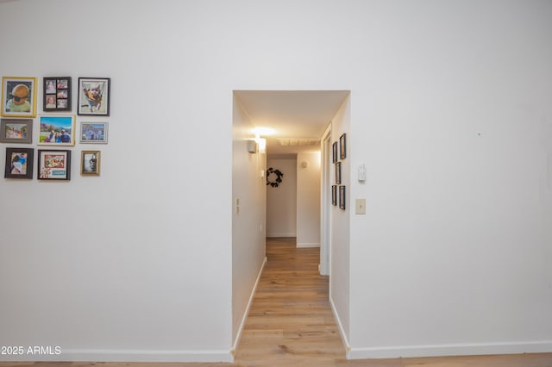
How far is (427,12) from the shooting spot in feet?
5.95

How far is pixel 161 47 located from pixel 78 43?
24.1 inches

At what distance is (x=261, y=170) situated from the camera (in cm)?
362

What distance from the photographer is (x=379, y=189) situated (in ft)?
5.92

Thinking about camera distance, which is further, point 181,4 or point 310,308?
point 310,308

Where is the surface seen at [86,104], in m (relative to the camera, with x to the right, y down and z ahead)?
(-1.39, -0.58, 1.78)

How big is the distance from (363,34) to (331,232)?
1.85m

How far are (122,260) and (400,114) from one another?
233cm

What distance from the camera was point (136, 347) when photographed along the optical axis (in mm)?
1792

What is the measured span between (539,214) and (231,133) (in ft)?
7.90

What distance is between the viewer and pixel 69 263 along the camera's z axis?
1.79 metres

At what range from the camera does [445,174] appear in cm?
182

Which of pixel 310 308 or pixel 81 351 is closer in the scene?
pixel 81 351

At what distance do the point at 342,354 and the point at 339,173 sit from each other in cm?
143

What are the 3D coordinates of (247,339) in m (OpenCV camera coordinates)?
(-0.24, 1.30, 2.03)

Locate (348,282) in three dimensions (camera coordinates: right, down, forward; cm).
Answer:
(55, 76, 187)

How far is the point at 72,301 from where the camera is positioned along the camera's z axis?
1790 millimetres

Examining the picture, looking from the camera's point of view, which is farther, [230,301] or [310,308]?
[310,308]

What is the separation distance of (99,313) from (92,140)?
4.17ft

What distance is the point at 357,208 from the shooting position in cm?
181

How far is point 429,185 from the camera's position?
5.96 ft
